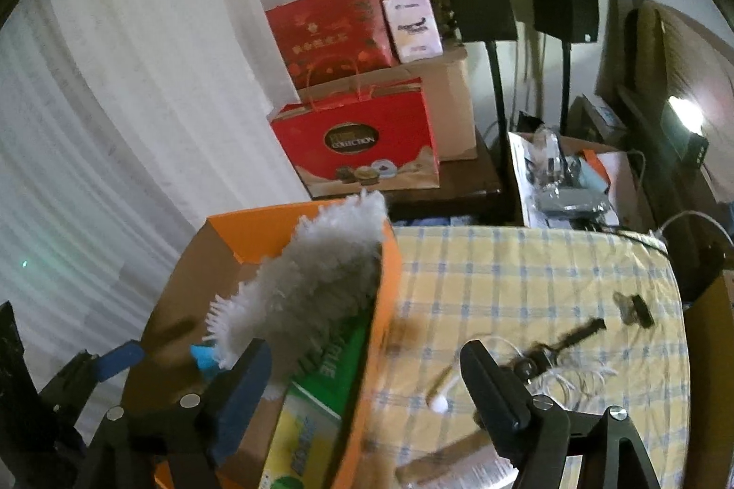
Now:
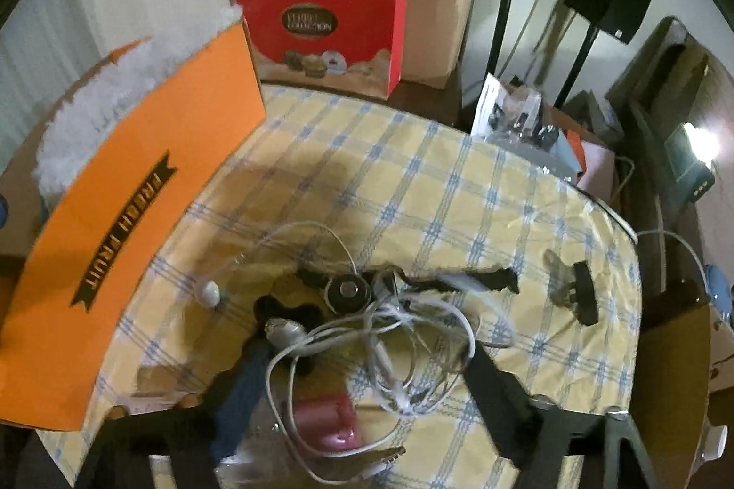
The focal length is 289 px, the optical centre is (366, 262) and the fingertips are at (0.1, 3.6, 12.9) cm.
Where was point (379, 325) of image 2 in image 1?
[547, 381]
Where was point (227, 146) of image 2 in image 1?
[394, 297]
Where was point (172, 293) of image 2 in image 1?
[404, 412]
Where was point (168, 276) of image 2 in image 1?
[395, 402]
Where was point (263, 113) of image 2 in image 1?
[401, 259]
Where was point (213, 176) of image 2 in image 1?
[392, 321]
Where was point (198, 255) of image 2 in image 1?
[415, 381]
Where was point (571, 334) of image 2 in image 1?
[641, 337]
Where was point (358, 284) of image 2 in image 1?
[530, 363]
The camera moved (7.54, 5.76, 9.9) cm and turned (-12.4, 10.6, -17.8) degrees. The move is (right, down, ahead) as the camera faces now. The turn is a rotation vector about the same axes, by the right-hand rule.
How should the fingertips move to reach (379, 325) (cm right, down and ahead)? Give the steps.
In image 1: (547, 381)
Lens distortion: too large to triangulate
Estimated depth ≈ 13.6 cm
Right of the camera = (x - centre x) · depth / focal length = (379 - 366) · 13.6 / 289 = 0.6 cm
Down from the camera = (y - centre y) · depth / focal length = (325 - 262) · 13.6 / 289 = 3.0 cm
Offset = (right, down, depth) - fingertips = (0.6, 3.0, 13.6) - (0.1, 3.6, 12.9) = (0.5, -0.6, 0.7) cm
Between the fingers? maybe
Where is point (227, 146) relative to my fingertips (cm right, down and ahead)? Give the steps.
In image 1: (394, 297)
Lens distortion: too large to triangulate
Estimated depth ≈ 18.2 cm
Right of the camera ≈ -10.2 cm
Down from the camera ≈ -8.5 cm
Offset = (right, down, depth) - fingertips = (-10.2, -8.5, 18.2) - (0.1, 3.6, 12.9) = (-10.3, -12.1, 5.3) cm
Between the fingers? no
